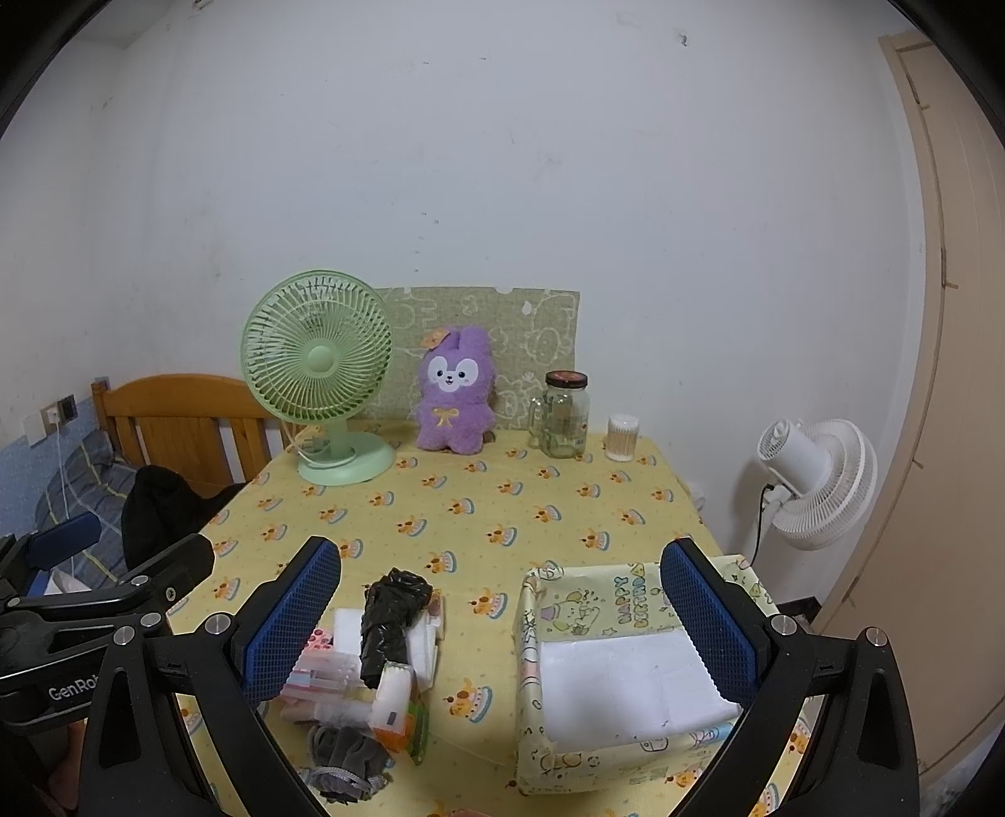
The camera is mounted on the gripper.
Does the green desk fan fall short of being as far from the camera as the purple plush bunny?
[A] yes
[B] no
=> A
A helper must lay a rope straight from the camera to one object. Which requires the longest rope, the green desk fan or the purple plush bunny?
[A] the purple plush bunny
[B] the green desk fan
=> A
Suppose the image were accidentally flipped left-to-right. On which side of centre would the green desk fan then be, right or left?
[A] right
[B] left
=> A
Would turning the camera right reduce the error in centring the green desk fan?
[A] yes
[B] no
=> B
